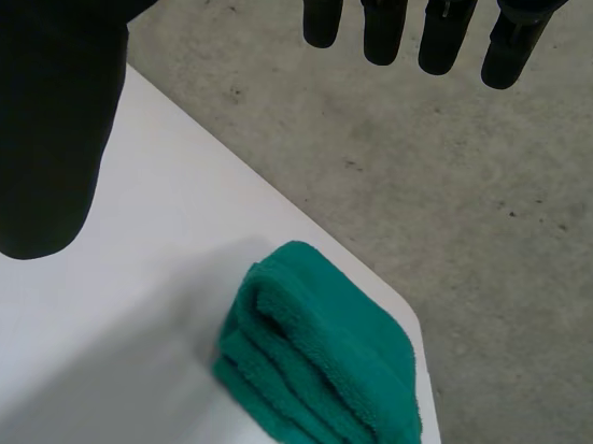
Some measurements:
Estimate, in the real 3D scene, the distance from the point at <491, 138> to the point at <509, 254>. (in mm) 180 millimeters
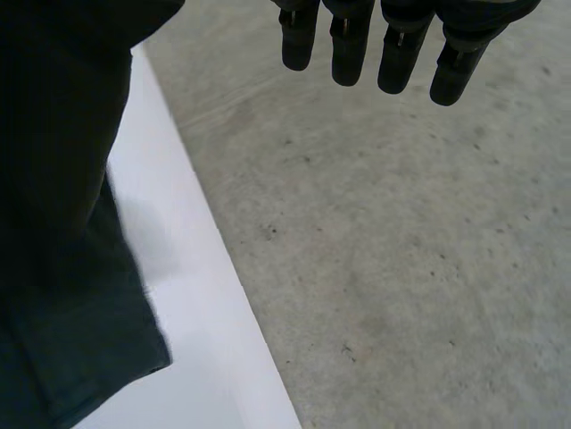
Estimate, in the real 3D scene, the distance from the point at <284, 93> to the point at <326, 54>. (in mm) 85 millimeters
